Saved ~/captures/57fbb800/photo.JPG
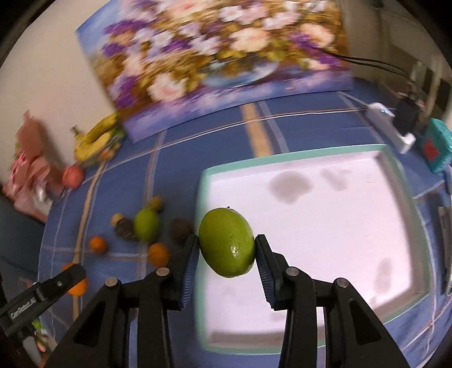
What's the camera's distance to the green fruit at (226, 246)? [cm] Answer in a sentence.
The distance from the camera to the green fruit at (226, 246) is 10.1 cm.

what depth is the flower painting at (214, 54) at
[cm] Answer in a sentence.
The depth of the flower painting at (214, 54) is 25.9 cm.

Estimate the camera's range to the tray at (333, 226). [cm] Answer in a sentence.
The photo places the tray at (333, 226) at a depth of 17.8 cm.

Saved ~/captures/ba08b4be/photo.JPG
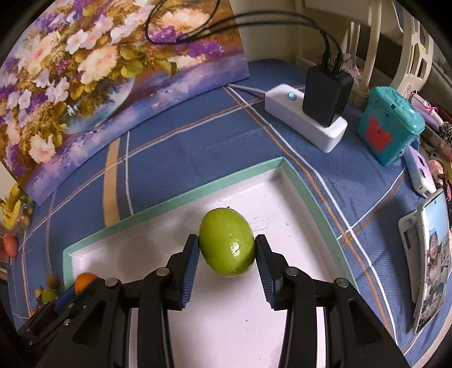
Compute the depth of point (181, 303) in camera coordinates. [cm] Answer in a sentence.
The distance from the camera to point (181, 303) is 6.2 cm.

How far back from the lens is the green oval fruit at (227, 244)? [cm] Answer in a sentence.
Measured from the camera, the green oval fruit at (227, 244) is 10.5 cm away.

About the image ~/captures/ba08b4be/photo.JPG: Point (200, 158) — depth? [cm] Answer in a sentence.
The photo places point (200, 158) at a depth of 20.1 cm.

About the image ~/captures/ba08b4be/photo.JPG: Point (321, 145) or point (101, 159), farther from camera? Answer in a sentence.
Comparing how far point (321, 145) and point (101, 159) are from the camera, the farther is point (101, 159).

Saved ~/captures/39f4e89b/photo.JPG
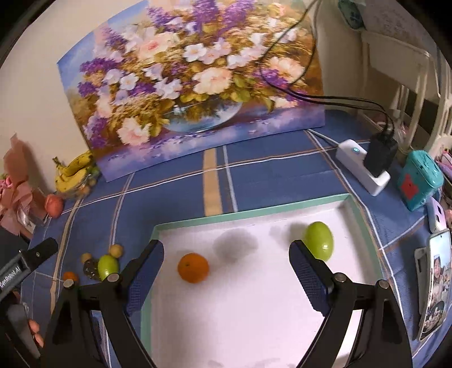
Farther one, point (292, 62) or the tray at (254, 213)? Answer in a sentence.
Comparing the tray at (254, 213) and point (292, 62), the more distant object is point (292, 62).

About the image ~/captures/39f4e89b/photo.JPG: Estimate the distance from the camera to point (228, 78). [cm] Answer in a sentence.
Point (228, 78) has a depth from the camera of 27.9 cm.

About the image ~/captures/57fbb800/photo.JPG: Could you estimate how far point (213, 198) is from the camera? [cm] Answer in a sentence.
The estimated depth of point (213, 198) from the camera is 24.3 cm.

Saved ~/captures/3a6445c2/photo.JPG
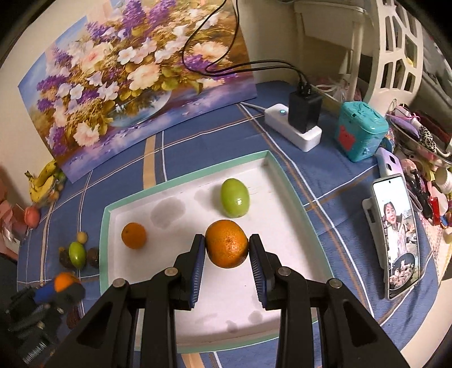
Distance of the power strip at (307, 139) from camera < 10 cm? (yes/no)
no

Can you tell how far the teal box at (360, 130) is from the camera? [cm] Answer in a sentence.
The photo places the teal box at (360, 130) at a depth of 18.8 cm.

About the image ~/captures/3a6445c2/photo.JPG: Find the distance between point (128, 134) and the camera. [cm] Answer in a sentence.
The camera is separated from point (128, 134) by 35.4 cm.

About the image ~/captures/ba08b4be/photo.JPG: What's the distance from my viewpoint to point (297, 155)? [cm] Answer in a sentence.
Point (297, 155) sits 18.5 cm from the camera.

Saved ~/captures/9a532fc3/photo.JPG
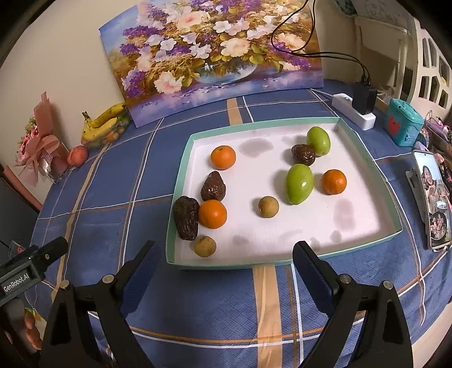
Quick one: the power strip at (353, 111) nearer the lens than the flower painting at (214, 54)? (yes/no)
yes

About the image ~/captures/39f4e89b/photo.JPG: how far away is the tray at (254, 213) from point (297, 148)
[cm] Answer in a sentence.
The distance from point (297, 148) to the tray at (254, 213) is 18.3 cm.

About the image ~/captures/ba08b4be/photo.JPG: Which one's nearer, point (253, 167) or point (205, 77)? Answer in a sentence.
Of point (253, 167) and point (205, 77), the camera is closer to point (253, 167).

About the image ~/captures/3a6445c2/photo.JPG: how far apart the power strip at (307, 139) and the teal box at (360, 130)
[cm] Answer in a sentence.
The power strip at (307, 139) and the teal box at (360, 130) are 9.4 cm apart.

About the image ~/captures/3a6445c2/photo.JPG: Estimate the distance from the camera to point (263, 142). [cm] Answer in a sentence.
From the look of it, point (263, 142) is 29.5 cm from the camera.

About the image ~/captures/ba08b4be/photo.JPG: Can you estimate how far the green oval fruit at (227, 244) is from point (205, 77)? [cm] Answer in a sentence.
The straight-line distance between point (205, 77) and the green oval fruit at (227, 244) is 27.6 cm.

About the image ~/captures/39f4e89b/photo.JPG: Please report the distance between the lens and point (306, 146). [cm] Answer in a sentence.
The camera depth at point (306, 146) is 31.5 cm.

